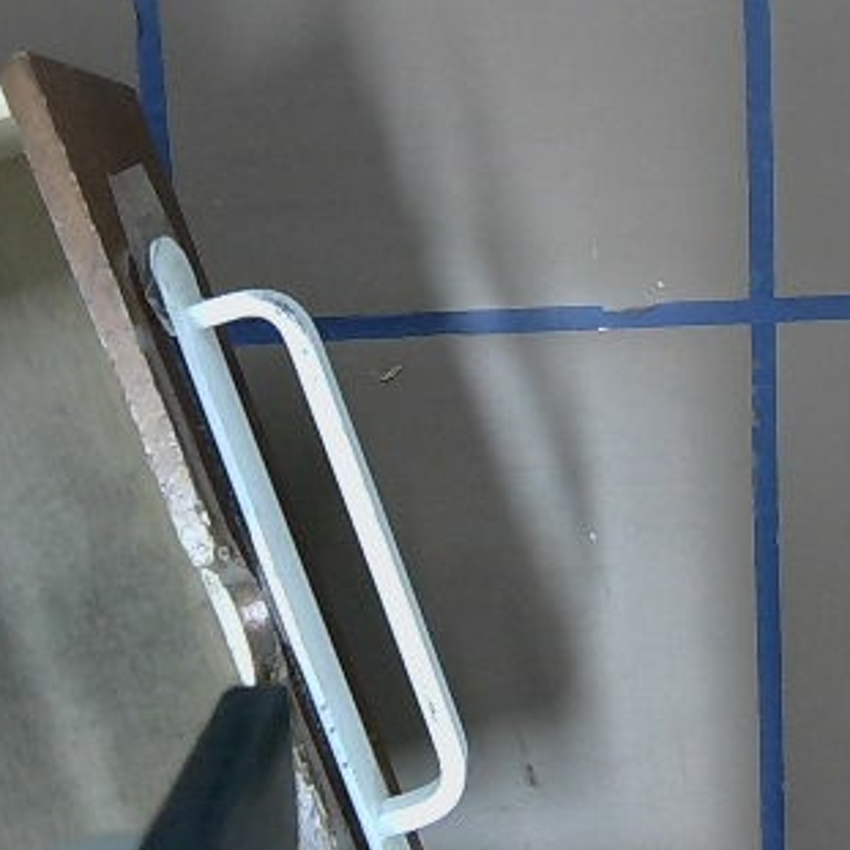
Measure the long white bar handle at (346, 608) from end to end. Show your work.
Real size ~ 16.8 cm
Opposite edges: (232, 294), (425, 825)
Size in the image = sqrt((425 - 232)**2 + (825 - 294)**2) = 565 px
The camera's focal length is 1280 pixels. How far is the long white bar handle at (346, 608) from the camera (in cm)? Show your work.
Distance from the camera = focal length * real size / size in the image = 1280 * 16.8 / 565 = 38.1 cm
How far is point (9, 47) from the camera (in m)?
0.508
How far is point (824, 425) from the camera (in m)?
0.512
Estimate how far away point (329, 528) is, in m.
0.530
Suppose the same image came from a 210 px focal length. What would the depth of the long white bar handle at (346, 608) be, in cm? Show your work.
Distance from the camera = focal length * real size / size in the image = 210 * 16.8 / 565 = 6.2 cm
